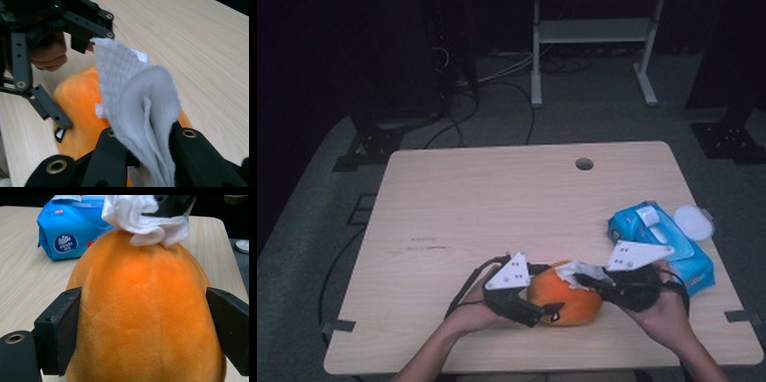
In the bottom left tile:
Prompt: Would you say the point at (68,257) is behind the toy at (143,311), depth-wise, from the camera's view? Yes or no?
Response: yes

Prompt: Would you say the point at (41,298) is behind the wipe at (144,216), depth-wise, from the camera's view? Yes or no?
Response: yes

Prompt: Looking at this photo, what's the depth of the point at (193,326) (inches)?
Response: The camera is 2.7 in from the point at (193,326).

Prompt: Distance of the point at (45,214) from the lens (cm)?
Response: Estimated at 26.4 cm.

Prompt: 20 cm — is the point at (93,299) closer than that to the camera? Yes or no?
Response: yes

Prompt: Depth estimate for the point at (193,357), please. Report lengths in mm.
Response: Around 66 mm.

